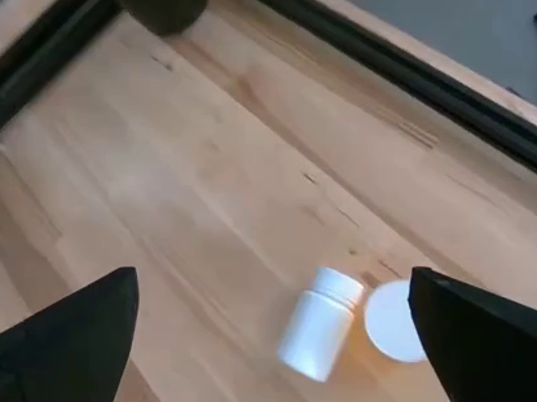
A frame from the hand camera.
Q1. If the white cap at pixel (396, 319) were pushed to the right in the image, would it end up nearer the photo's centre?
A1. no

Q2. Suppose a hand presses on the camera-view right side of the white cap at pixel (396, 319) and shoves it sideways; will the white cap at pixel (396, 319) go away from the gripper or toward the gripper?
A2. toward the gripper

